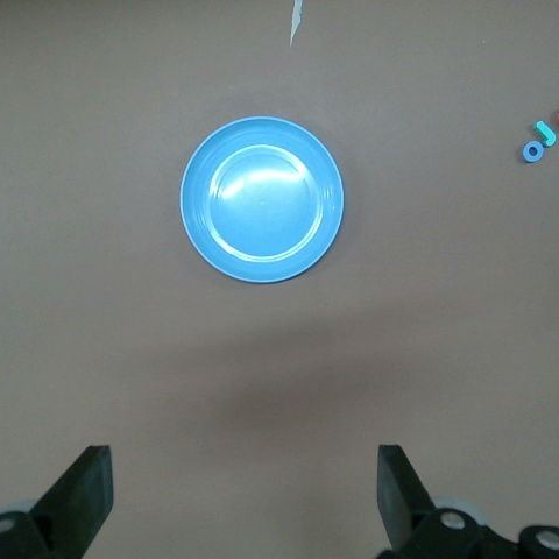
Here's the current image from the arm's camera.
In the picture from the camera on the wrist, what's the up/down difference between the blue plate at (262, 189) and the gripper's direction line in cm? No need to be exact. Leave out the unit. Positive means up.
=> +14
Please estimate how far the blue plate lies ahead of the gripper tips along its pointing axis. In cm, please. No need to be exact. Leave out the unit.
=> 41
